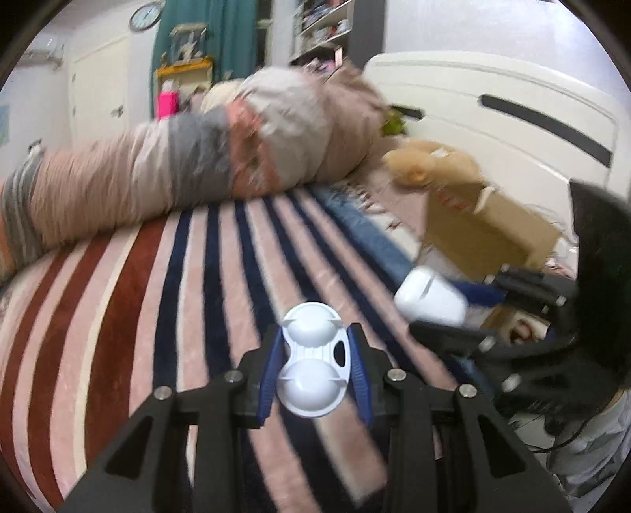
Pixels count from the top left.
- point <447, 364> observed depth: 10.0 inches.
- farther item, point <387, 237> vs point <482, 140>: Point <482, 140>.
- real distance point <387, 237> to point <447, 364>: 11.4 inches.
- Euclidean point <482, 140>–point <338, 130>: 21.1 inches.
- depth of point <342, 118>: 21.1 inches.
